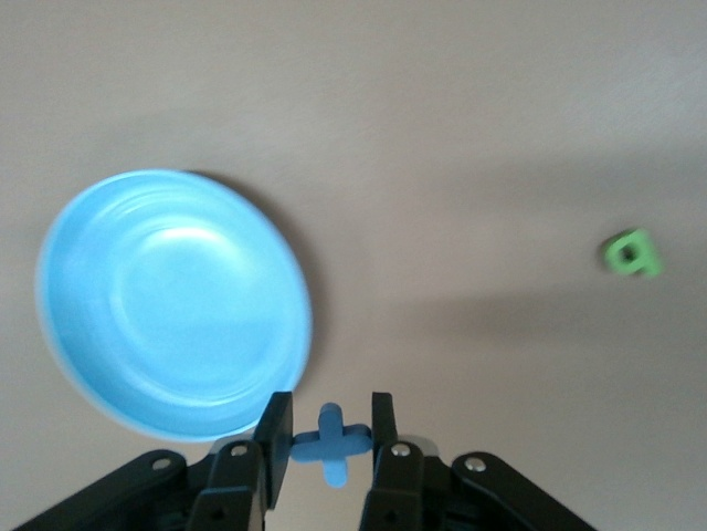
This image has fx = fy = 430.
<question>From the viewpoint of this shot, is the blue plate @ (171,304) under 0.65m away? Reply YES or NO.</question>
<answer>YES</answer>
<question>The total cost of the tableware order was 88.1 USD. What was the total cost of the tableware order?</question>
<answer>The total cost of the tableware order was 88.1 USD.</answer>
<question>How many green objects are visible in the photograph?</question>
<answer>One green object</answer>
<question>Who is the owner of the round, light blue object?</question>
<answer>The photograph does not indicate who owns the round, light blue object.</answer>
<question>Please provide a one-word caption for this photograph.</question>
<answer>Tabletop</answer>
